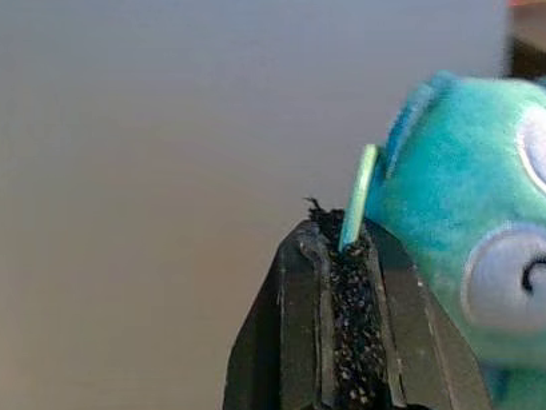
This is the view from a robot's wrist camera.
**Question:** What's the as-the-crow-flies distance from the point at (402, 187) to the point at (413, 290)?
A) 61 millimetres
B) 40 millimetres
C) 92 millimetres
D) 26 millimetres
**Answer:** D

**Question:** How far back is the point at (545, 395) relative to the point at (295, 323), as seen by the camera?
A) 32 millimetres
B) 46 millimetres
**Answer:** B

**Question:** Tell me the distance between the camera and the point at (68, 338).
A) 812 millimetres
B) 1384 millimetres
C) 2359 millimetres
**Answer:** A

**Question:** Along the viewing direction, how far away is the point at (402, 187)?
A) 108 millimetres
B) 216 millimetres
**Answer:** A

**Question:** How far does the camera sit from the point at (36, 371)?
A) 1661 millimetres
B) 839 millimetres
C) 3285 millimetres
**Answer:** B

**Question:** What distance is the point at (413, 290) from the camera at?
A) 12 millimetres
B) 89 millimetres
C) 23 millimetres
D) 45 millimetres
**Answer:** B

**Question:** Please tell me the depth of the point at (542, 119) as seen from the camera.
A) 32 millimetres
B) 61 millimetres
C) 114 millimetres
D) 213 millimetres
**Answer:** C

